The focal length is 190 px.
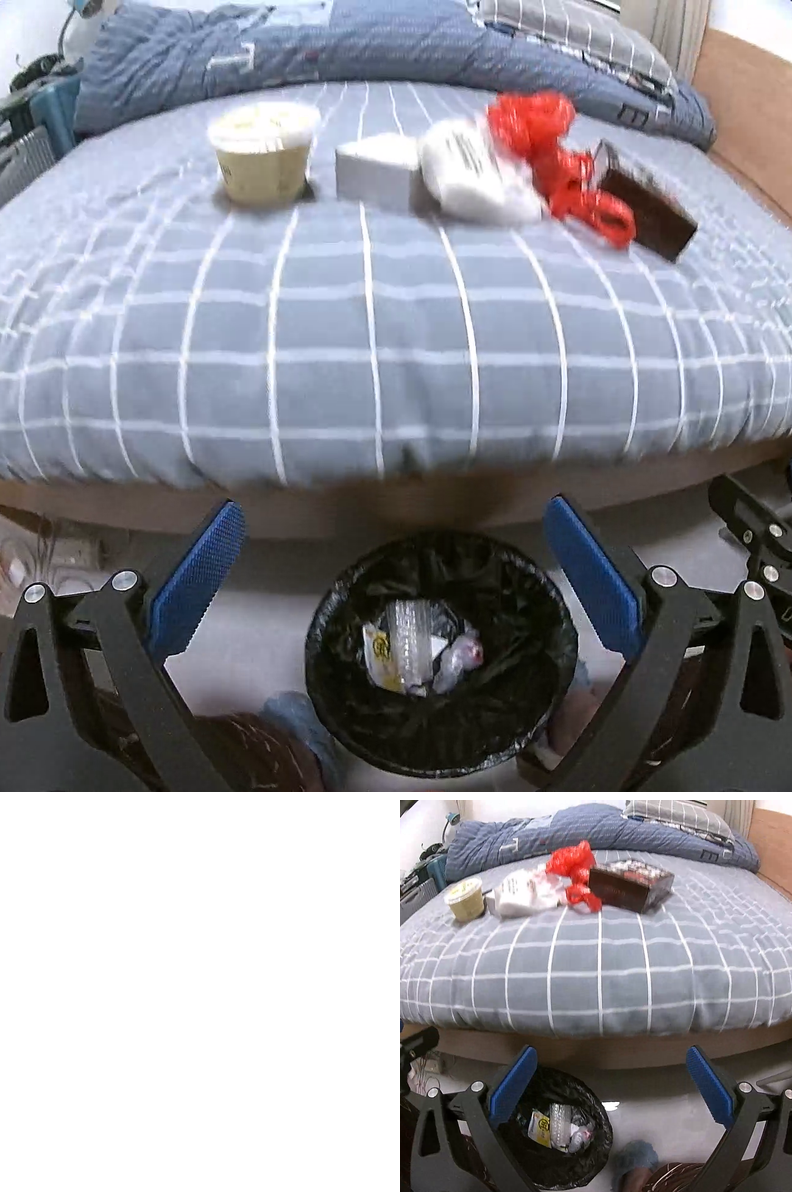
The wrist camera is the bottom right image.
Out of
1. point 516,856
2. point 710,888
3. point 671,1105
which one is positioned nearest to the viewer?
point 710,888

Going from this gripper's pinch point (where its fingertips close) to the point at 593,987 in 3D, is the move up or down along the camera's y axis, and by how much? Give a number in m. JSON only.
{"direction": "up", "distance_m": 0.045}

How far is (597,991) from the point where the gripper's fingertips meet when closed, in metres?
0.066

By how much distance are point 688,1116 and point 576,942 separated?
0.623 metres

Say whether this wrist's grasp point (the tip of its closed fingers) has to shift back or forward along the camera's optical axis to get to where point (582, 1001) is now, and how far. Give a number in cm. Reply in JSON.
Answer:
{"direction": "forward", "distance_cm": 5.0}

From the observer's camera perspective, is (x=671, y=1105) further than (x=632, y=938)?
Yes

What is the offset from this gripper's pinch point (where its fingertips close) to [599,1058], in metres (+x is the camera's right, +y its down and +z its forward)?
(-0.008, 0.073, 0.184)

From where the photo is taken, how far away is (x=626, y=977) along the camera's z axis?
0.178 meters

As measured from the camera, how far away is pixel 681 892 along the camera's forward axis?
0.994 ft

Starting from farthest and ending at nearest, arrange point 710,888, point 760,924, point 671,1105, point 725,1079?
point 671,1105, point 710,888, point 760,924, point 725,1079

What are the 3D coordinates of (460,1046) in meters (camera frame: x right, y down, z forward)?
(-0.306, 0.111, 0.324)

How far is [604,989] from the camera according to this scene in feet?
0.585

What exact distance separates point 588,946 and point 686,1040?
20.9 cm

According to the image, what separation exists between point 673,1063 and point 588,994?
28.5 cm

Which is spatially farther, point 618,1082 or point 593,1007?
point 618,1082

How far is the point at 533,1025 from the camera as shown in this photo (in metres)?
0.187

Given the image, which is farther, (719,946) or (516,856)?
(516,856)

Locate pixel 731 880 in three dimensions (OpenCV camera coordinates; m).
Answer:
(0.491, -0.439, 0.456)

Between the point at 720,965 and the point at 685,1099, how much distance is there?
53.3cm

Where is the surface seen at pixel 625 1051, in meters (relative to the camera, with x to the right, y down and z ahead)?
(0.045, 0.087, 0.283)

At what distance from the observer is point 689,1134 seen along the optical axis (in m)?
0.428

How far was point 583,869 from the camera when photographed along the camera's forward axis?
25.1cm

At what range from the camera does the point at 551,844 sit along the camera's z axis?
2.331 feet

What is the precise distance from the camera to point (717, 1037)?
0.265m

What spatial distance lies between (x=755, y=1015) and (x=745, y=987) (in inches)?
1.76

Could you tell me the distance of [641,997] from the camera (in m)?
0.175

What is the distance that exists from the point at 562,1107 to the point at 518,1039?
38.2 cm
